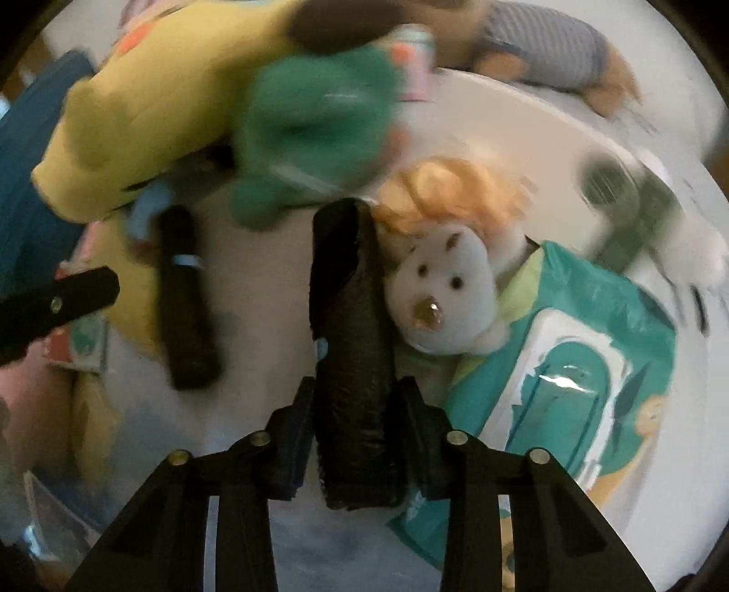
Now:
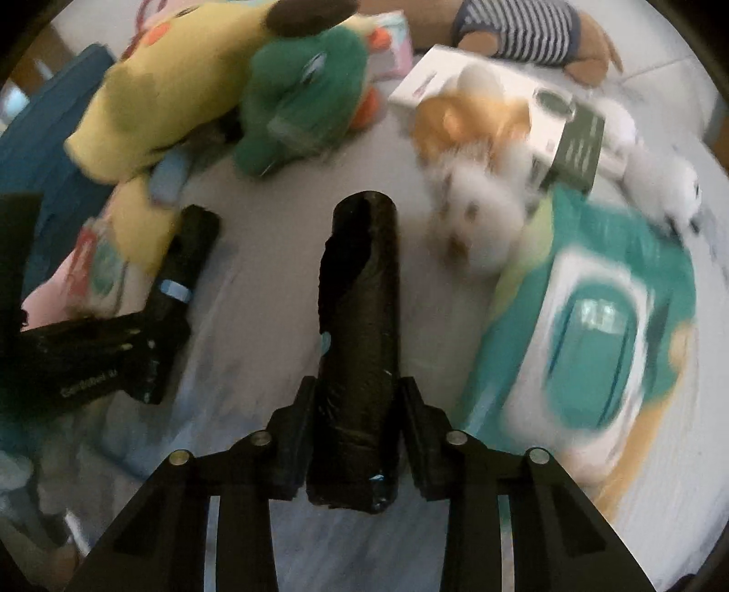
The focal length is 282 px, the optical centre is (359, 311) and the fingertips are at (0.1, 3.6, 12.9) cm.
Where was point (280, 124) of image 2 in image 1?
[286, 166]
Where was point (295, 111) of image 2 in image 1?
[305, 152]
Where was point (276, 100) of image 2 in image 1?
[281, 136]
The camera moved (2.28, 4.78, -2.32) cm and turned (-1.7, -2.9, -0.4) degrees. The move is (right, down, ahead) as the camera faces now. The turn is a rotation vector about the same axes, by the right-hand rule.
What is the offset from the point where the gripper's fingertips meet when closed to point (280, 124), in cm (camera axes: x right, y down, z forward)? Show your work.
In image 1: (286, 166)
Lens distortion: too large to triangulate
Depth by eye ≈ 16.1 cm
Right of the camera ≈ -5.6 cm
Down from the camera ≈ -13.3 cm
Offset = (right, down, depth) - fingertips = (-5.6, -13.3, 16.1) - (0.1, 3.6, 12.9) = (-5.7, -16.9, 3.2) cm
Is that point where the fingertips would close? no
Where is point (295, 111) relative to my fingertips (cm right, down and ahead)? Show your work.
In image 1: (305, 152)
Lens distortion: too large to triangulate
Depth by eye ≈ 15.1 cm
Right of the camera ≈ -4.3 cm
Down from the camera ≈ -13.5 cm
Offset = (right, down, depth) - fingertips = (-4.3, -13.5, 15.1) - (0.1, 3.6, 12.9) = (-4.4, -17.1, 2.2) cm
Is that point where the fingertips would close? no
